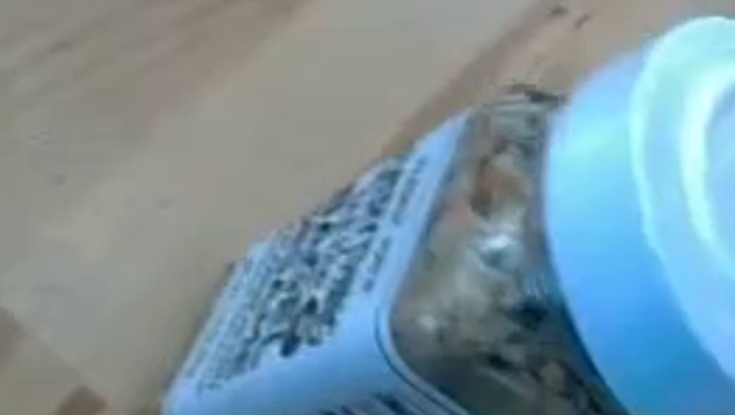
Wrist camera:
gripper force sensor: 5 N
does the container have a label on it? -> yes, there's a label with dark print on it.
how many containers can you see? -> just one
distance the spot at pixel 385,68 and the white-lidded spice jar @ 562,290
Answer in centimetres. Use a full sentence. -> A string stretched from the spot at pixel 385,68 to the white-lidded spice jar @ 562,290 would measure 14.1 cm.
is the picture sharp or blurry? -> it's pretty blurry, so the fine print can't be read.
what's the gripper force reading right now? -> the gripper force reads 5 N.
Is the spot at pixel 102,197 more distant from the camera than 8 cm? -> yes
